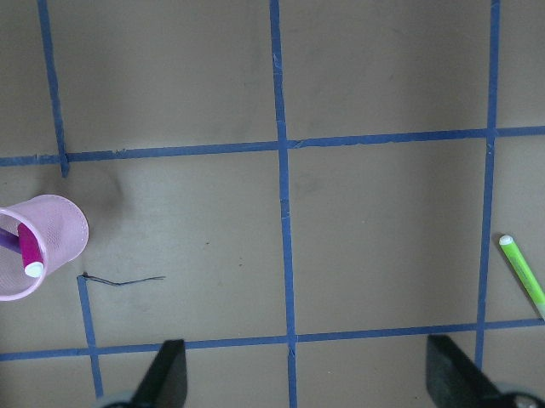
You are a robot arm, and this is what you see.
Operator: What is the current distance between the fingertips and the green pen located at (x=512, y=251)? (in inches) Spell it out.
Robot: Sixteen inches
